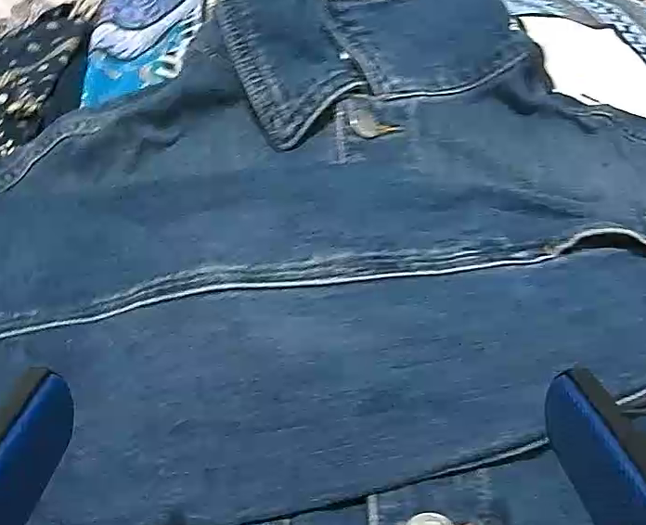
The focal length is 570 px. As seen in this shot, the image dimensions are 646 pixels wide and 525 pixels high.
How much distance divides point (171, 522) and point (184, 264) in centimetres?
11.5

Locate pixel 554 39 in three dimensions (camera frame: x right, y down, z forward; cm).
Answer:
(17.6, -16.5, 38.1)

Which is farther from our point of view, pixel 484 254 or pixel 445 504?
pixel 484 254

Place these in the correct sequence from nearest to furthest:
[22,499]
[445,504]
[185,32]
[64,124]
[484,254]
[22,499] < [445,504] < [484,254] < [64,124] < [185,32]

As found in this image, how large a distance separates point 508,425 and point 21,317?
0.738 feet

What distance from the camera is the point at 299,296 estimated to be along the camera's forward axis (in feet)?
0.783

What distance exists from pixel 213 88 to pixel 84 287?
12.4 centimetres

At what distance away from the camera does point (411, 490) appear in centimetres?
18.8

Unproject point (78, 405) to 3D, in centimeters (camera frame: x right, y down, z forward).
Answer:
(-10.1, 6.1, 21.8)

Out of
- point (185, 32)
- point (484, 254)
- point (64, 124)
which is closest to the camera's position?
point (484, 254)

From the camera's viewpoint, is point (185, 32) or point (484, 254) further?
point (185, 32)

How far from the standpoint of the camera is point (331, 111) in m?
0.290

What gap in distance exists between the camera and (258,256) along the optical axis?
25.2cm

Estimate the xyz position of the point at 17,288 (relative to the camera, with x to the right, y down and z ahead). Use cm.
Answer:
(-15.6, 1.6, 26.2)

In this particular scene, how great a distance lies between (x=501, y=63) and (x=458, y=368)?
18.8 centimetres

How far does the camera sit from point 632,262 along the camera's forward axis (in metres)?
0.240

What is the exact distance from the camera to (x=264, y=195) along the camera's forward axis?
27.2cm

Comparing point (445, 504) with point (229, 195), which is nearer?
point (445, 504)

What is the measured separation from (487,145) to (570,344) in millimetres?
128

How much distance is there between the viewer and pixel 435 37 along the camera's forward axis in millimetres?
311

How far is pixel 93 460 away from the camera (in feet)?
0.668

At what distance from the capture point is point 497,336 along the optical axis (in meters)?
0.223

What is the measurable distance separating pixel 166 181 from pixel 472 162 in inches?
6.31
